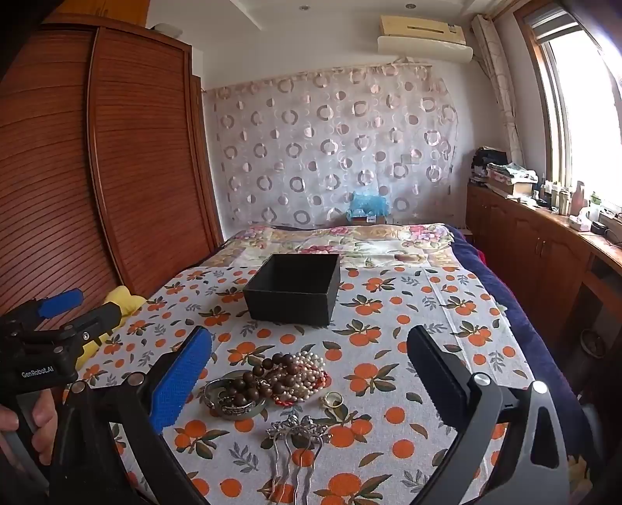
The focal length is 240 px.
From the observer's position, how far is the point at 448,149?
1.700 metres

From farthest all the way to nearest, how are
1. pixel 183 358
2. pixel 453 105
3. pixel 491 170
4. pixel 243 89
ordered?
pixel 243 89
pixel 453 105
pixel 491 170
pixel 183 358

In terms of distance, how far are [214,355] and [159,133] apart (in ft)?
3.859

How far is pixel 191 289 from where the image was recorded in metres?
0.477

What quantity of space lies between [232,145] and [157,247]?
1.509 m

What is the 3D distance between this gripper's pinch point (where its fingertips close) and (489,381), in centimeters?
9.4

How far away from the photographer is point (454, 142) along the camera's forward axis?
5.445 feet

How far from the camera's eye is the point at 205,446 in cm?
17.5

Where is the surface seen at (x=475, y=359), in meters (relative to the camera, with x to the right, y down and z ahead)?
(0.211, 0.124, 0.232)

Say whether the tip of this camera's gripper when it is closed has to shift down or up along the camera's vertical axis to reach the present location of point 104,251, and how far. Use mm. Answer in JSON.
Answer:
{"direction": "up", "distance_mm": 78}

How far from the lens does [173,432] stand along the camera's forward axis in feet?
0.605

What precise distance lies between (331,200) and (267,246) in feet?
3.207

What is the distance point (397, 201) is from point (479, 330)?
195.9cm

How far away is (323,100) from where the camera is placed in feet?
5.773

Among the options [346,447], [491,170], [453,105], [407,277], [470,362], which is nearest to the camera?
[346,447]

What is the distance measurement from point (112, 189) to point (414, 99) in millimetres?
2233

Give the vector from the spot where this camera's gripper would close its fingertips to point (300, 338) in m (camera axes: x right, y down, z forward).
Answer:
(-0.014, 0.069, 0.193)

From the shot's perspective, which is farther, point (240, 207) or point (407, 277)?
point (240, 207)

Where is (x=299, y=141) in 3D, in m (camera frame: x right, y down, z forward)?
(-0.087, -1.084, 1.964)

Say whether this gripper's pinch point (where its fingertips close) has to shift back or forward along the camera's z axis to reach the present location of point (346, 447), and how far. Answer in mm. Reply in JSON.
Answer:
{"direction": "forward", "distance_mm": 44}

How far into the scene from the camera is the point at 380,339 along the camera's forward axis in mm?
302

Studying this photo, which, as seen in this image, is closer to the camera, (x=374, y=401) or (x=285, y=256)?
(x=374, y=401)

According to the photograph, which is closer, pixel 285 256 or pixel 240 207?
pixel 285 256

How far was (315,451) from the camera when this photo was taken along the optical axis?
173 millimetres

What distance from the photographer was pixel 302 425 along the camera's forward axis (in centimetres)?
20.1

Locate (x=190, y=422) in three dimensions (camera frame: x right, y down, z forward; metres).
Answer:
(-0.134, 0.181, 0.200)

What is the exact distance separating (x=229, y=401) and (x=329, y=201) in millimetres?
2097
